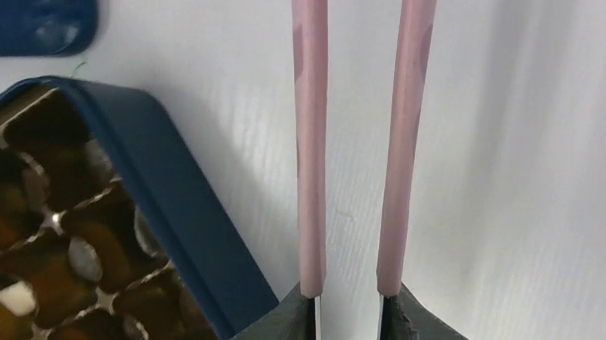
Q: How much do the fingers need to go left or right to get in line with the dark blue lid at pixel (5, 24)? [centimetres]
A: left: 18.1
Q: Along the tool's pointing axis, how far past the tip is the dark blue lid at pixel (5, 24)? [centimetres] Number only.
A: 14.3
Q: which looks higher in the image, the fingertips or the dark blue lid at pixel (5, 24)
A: the dark blue lid at pixel (5, 24)
